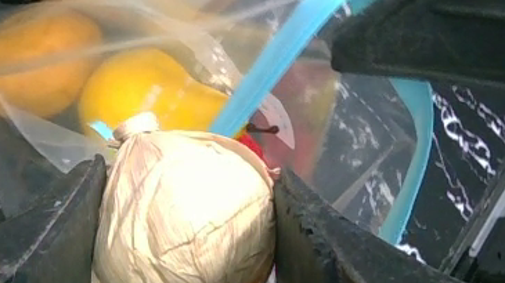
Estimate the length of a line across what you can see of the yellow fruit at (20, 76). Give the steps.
Actual span ~ 6.5 cm
Edges: (0, 113), (59, 9)
Apparent span = sqrt((59 - 0)**2 + (113 - 9)**2) = 120 px
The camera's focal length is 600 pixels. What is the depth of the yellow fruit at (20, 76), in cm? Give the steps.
Distance = focal length * actual span / apparent span = 600 * 6.5 / 120 = 32.5 cm
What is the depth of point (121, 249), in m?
0.123
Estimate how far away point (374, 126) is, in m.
0.217
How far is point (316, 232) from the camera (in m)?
0.099
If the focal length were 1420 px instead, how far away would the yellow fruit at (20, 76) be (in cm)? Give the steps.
Distance = focal length * actual span / apparent span = 1420 * 6.5 / 120 = 76.9 cm
